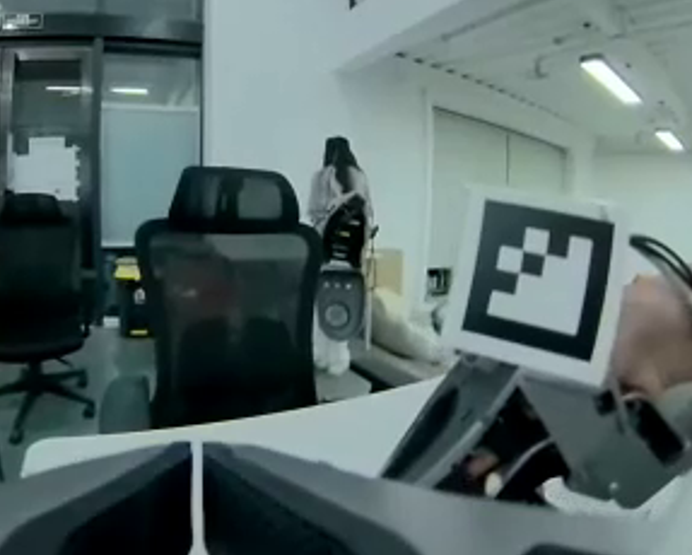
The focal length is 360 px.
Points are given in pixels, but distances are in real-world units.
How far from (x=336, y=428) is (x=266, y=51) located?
3.094 m

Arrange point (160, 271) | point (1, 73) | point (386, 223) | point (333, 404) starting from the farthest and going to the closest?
1. point (386, 223)
2. point (1, 73)
3. point (160, 271)
4. point (333, 404)

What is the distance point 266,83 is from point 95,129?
146.3 centimetres

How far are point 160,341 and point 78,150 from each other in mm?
2429

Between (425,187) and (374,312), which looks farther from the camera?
(425,187)

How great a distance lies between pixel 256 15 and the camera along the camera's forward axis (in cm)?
260.6

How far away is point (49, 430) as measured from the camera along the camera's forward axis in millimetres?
1161

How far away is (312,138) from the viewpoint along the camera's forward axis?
3068 mm

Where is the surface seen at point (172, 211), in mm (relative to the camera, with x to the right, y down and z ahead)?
(-410, -165, 802)

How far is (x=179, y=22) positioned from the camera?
2.417 meters

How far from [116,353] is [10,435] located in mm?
1129

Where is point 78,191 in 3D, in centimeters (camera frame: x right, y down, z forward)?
(-203.8, -69.7, 226.3)

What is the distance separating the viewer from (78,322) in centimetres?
144.0

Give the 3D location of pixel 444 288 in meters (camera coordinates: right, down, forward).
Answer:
(1.127, 0.123, 4.387)

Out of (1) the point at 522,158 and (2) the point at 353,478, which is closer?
(2) the point at 353,478

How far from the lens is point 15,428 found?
1.040 metres

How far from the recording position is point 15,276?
4.311 ft

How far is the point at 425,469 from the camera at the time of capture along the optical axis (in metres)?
0.167

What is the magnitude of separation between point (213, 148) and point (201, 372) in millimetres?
2236

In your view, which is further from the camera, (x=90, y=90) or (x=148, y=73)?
(x=148, y=73)

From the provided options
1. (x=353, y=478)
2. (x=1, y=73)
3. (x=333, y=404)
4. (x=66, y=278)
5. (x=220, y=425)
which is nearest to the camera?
(x=353, y=478)

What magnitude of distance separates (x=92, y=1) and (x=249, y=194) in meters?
2.873

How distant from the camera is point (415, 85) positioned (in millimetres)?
3649
